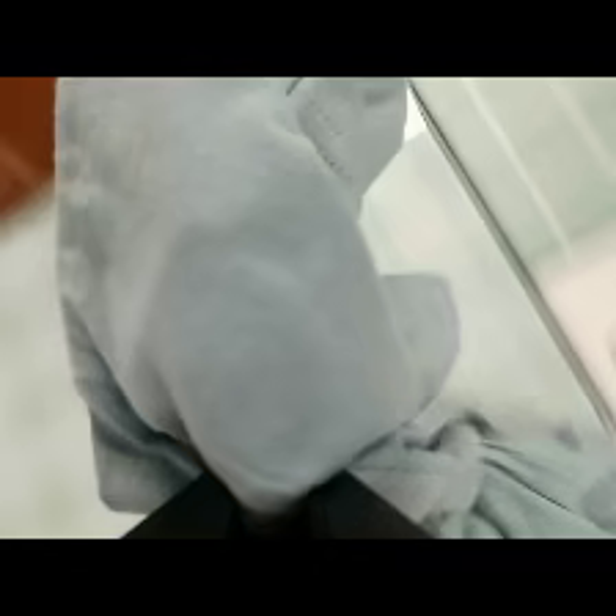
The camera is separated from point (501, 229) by 19.8 inches.
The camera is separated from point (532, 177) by 20.0 inches.
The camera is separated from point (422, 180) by 20.8 inches.
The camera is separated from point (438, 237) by 20.2 inches.
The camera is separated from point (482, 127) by 20.9 inches.
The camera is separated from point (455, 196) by 20.4 inches.
